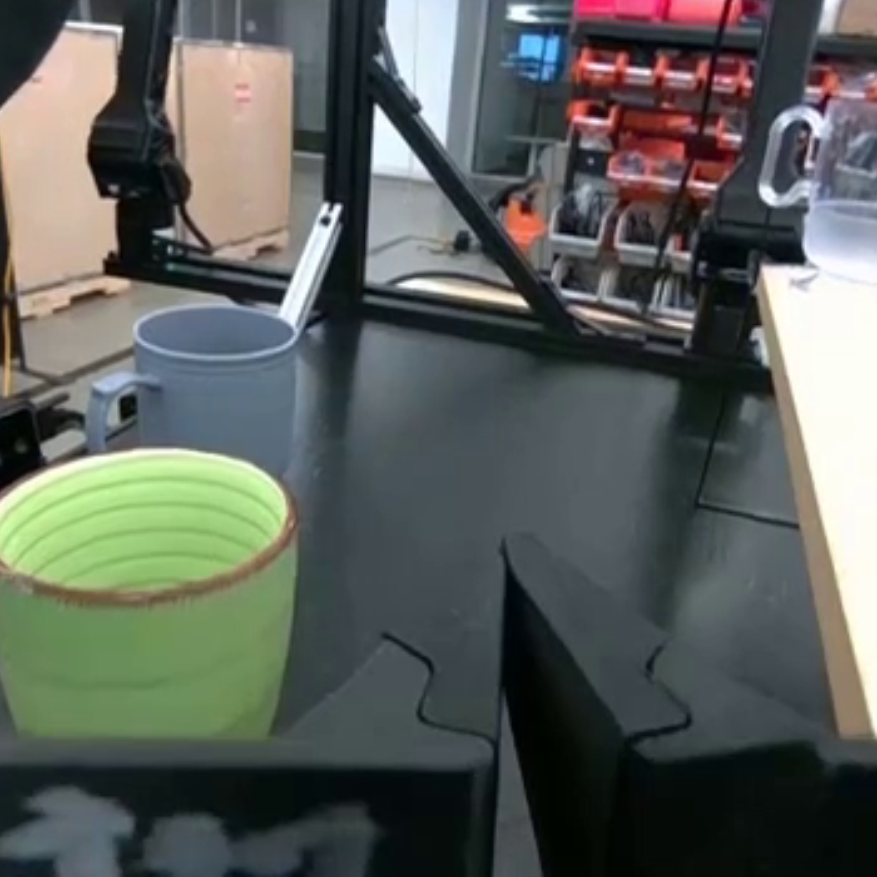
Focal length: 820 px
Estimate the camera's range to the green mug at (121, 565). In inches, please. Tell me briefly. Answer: It's about 10.6 inches away.
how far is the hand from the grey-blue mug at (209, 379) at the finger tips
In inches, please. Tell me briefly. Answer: I estimate 13.2 inches.
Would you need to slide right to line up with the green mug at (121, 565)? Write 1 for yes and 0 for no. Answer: 0
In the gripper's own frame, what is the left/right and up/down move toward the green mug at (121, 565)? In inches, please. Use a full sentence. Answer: It's 4.3 inches to the left and 3.2 inches down in the gripper's frame.
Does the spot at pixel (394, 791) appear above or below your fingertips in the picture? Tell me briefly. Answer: The spot at pixel (394, 791) appears below the fingertips in the picture.
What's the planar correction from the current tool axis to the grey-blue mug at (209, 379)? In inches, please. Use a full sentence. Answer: The gripper should go 4.6 inches to the left and 2.7 inches down.
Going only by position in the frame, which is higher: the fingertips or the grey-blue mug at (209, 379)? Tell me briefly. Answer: In the frame, the grey-blue mug at (209, 379) appears higher than the fingertips.
